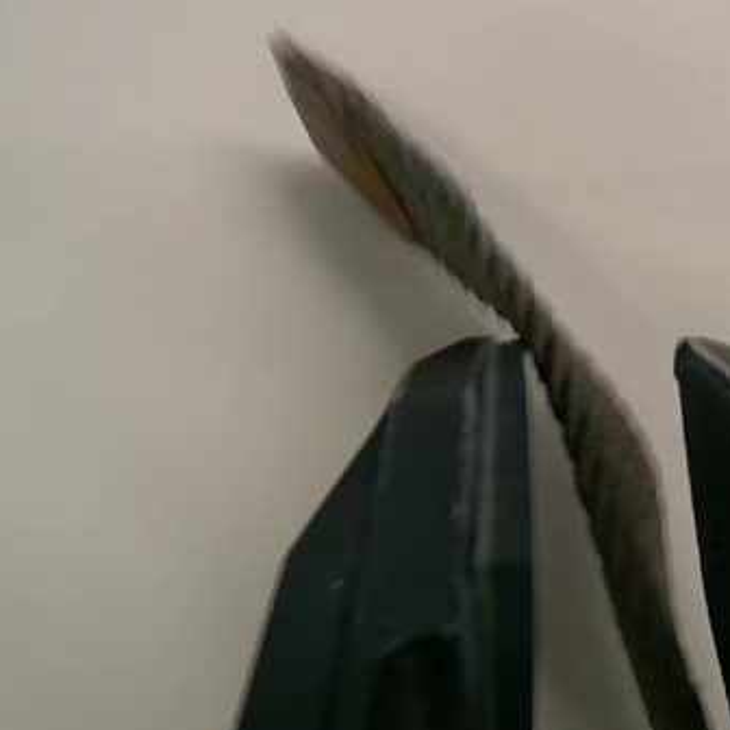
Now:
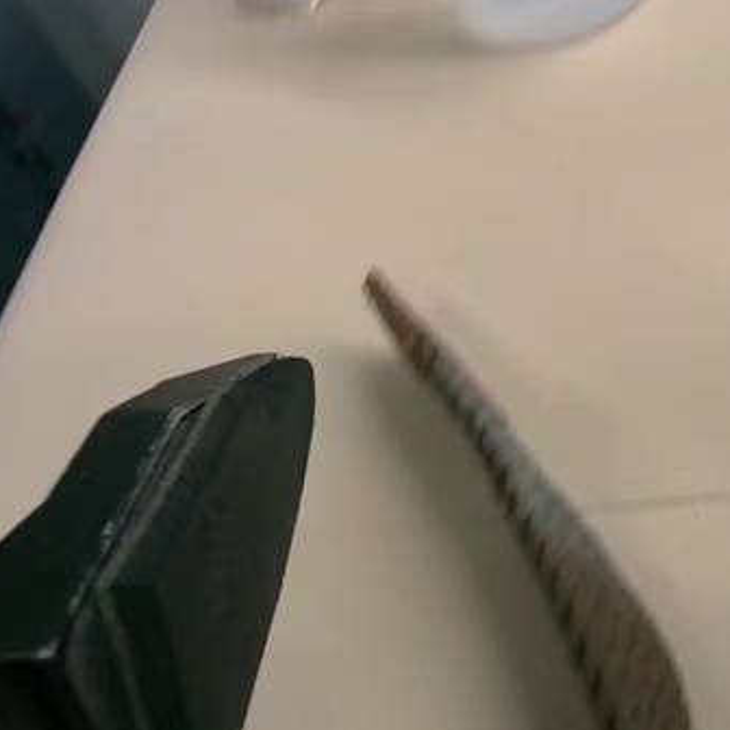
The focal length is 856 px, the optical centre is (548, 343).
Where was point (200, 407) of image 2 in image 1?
on the gripper
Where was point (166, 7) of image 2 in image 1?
out of view
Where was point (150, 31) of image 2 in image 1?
out of view
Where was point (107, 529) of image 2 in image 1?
on the gripper
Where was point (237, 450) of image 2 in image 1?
on the gripper
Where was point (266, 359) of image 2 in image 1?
on the gripper
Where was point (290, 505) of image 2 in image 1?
on the gripper
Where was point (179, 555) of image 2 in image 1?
on the gripper
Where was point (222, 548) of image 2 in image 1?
on the gripper
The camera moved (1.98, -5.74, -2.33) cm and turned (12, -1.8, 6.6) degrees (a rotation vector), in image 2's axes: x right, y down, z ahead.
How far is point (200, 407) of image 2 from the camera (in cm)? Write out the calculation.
In image 1: it moves with the camera, so can't triangulate
Depth: about 7.2 cm
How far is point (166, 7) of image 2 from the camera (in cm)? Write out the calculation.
In image 1: out of view, so can't triangulate
Depth: about 41.9 cm
